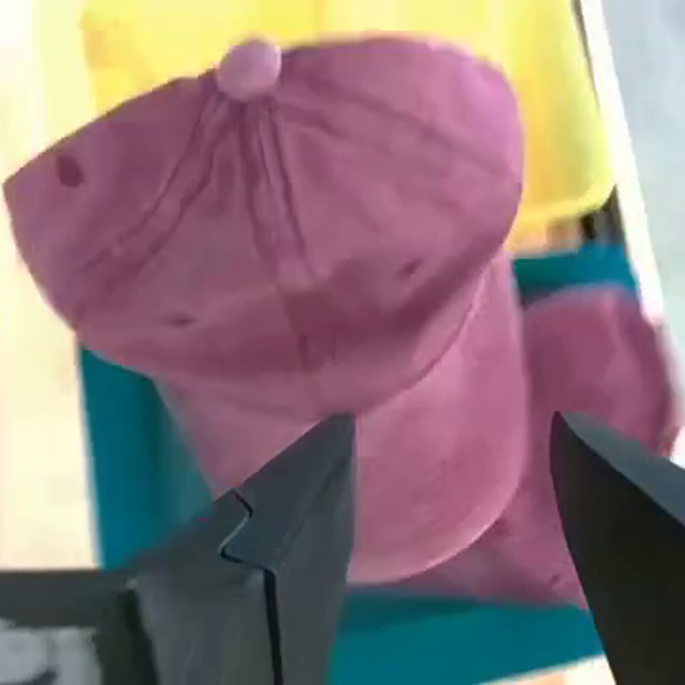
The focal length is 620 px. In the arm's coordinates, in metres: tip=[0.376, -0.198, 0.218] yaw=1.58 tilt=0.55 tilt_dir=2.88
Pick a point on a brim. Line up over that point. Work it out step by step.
Brim: pixel (442, 434)
Going straight down, the gripper lands at: (384, 448)
Offset right in the picture ≈ 0.022 m
Offset up in the picture ≈ 0.005 m
Picture right, in the arm's axes = (cos(yaw), sin(yaw)) = (cos(1.58), sin(1.58)) = (-0.009, 1.000)
Picture up, in the arm's axes = (-sin(yaw), cos(yaw)) = (-1.000, -0.009)
Move = offset right * picture right + offset up * picture up = 0.022 * (-0.009, 1.000) + 0.005 * (-1.000, -0.009) = (-0.005, 0.022) m
Target = tip + move = (0.376, -0.198) + (-0.005, 0.022) = (0.371, -0.176) m
Distance to move = sqrt((-0.005)^2 + 0.022^2) = 0.023 m
Lined up already (within 0.02 m)? 0.023 >= 0.02, so no
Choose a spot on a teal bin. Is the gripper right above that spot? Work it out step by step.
Teal bin: pixel (413, 640)
Going straight down, the gripper lands at: (384, 448)
Offset right in the picture ≈ 0.027 m
Offset up in the picture ≈ -0.092 m
Picture right, in the arm's axes = (cos(yaw), sin(yaw)) = (cos(1.58), sin(1.58)) = (-0.009, 1.000)
Picture up, in the arm's axes = (-sin(yaw), cos(yaw)) = (-1.000, -0.009)
Move = offset right * picture right + offset up * picture up = 0.027 * (-0.009, 1.000) + (-0.092) * (-1.000, -0.009) = (0.092, 0.028) m
Target = tip + move = (0.376, -0.198) + (0.092, 0.028) = (0.468, -0.170) m
Distance to move = sqrt(0.092^2 + 0.028^2) = 0.096 m
Lined up (within 0.02 m)? 0.096 >= 0.02, so no
